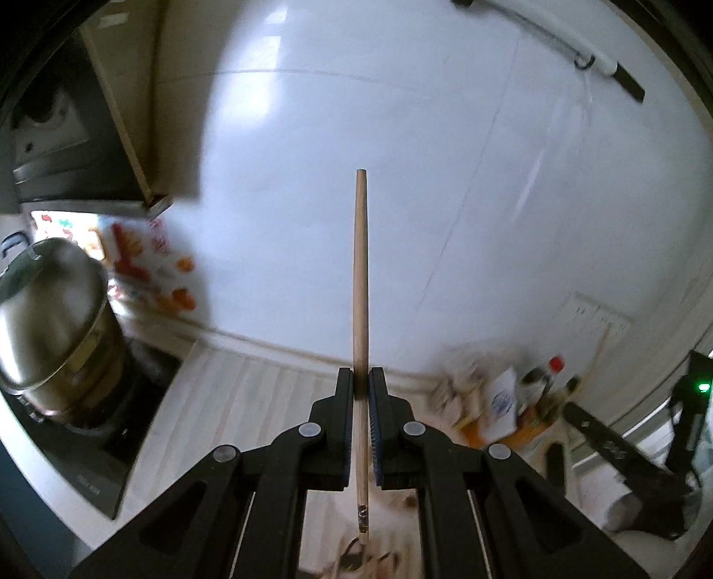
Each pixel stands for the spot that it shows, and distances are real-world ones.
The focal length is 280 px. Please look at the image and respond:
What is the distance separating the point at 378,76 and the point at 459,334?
0.407 meters

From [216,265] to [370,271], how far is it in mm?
250

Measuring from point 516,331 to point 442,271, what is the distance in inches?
7.82

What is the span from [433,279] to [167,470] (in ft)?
1.782

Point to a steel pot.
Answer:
(51, 326)

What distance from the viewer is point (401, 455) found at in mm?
67

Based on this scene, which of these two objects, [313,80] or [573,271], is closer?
[313,80]

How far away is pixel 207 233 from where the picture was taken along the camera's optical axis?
37.1 cm

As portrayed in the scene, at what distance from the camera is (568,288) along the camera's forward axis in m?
0.355

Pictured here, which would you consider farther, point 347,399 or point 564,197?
point 564,197

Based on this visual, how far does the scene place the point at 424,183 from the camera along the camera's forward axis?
29.7 cm

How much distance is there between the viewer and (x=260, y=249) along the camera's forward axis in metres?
0.382

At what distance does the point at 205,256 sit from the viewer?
15.72 inches

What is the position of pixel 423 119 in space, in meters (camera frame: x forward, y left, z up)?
(0.249, -0.071, 0.183)

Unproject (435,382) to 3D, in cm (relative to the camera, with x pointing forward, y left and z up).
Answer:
(53.4, -16.5, -19.4)

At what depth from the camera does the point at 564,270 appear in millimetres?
336

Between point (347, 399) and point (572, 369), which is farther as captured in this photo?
point (572, 369)

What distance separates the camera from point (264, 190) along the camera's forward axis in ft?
1.056
